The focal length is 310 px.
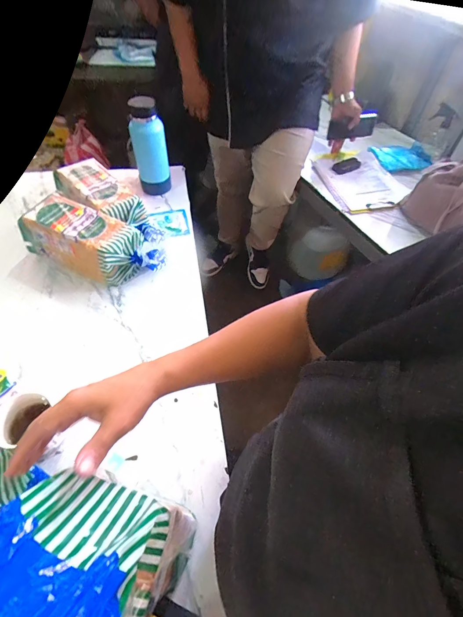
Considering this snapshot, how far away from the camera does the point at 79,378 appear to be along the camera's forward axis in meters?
0.627

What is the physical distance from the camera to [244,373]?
0.360m

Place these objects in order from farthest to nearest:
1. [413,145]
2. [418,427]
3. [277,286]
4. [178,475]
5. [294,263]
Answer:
[277,286], [294,263], [413,145], [178,475], [418,427]

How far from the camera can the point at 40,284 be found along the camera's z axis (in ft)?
2.386

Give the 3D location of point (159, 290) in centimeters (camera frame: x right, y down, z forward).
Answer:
(-17.5, -4.4, 75.7)

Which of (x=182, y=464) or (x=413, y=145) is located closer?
(x=182, y=464)

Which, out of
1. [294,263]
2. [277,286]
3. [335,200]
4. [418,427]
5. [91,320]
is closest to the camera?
[418,427]

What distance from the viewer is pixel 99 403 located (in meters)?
0.295

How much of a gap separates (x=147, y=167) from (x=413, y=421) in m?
0.966

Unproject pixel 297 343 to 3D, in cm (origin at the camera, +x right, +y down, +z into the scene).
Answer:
(7.6, 4.0, 35.5)

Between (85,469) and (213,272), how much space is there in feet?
4.762

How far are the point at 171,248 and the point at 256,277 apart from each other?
2.428 feet

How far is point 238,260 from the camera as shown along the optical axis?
1.567 meters

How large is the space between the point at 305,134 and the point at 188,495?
1.031 metres

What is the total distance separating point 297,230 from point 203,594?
44.98 inches

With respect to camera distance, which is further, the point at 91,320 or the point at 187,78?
the point at 187,78

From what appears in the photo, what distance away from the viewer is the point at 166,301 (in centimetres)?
74.8

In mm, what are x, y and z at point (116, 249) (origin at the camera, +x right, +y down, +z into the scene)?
(-254, -131, 685)

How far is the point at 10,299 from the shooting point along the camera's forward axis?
70.1cm

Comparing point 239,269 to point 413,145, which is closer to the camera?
point 413,145

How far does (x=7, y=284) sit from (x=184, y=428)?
538 millimetres

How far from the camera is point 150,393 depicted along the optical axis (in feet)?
1.038

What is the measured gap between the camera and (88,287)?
737 mm
